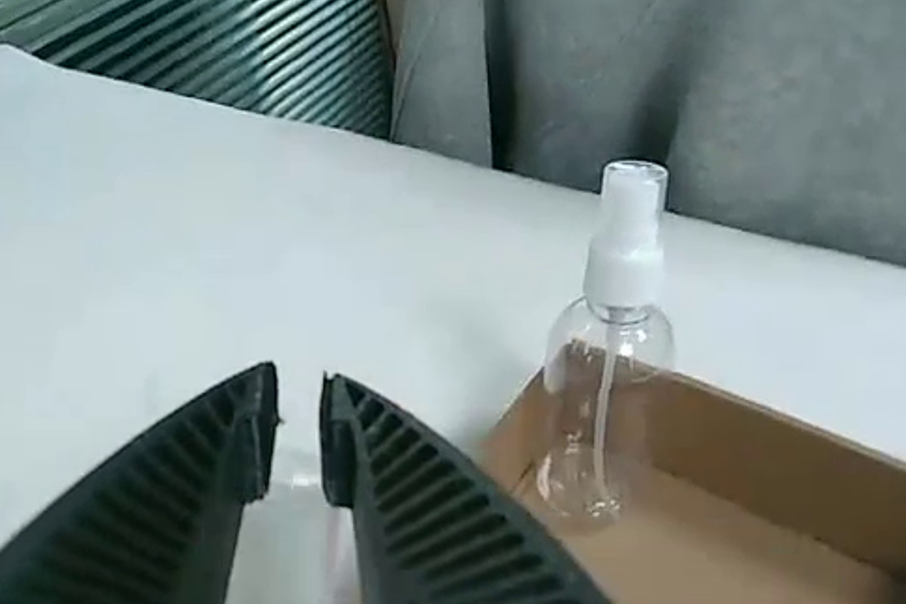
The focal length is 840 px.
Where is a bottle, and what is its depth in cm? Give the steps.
Pixel: (611, 345)
Edge pixels: (556, 324), (671, 361)
Size in the image = sqrt((671 - 556)^2 + (361 - 324)^2) = 121 px
Real size: about 3.8 cm
Depth = focal length * real size / size in the image = 840 * 3.8 / 121 = 26.4 cm
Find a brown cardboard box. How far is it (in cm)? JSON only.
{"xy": [764, 541], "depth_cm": 30.6}
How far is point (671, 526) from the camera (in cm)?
31.4
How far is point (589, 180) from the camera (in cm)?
50.9
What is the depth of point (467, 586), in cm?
8.9
